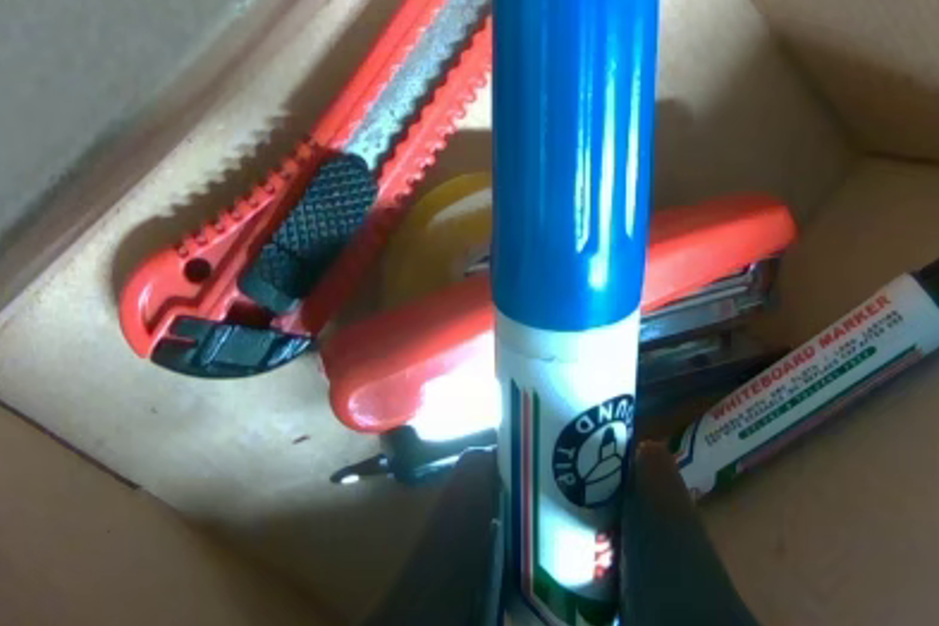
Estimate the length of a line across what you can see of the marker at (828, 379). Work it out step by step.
True size ≈ 1.4 cm
Edges: (806, 344), (845, 405)
Size in pixels = √((845 − 806)² + (405 − 344)²) = 72 px
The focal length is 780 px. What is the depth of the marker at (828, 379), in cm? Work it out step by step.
Depth = focal length × true size / size in pixels = 780 × 1.4 / 72 = 15.2 cm
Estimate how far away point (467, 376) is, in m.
0.15
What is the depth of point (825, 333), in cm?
16.6
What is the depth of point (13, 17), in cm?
14.6
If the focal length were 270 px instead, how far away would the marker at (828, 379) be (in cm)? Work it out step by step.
Depth = focal length × true size / size in pixels = 270 × 1.4 / 72 = 5.2 cm
